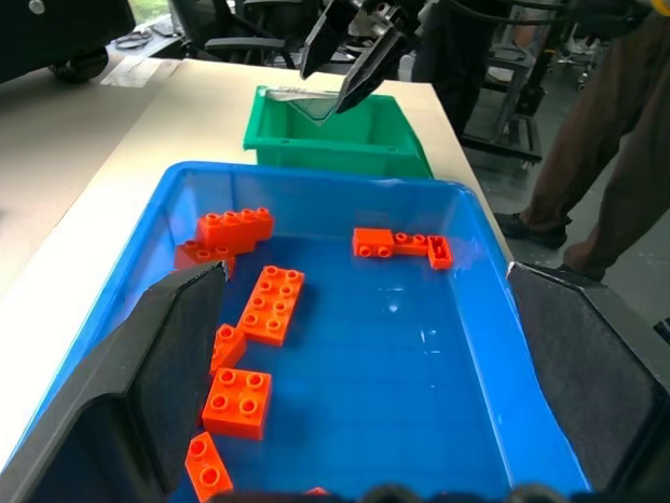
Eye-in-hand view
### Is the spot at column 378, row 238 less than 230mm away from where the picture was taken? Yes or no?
No

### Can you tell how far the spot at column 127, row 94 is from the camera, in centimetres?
52.5cm

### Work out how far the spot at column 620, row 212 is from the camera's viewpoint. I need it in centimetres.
117.6cm

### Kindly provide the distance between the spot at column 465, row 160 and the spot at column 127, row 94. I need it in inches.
16.5in

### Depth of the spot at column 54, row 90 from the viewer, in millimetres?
508mm

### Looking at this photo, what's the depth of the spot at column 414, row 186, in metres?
0.321m

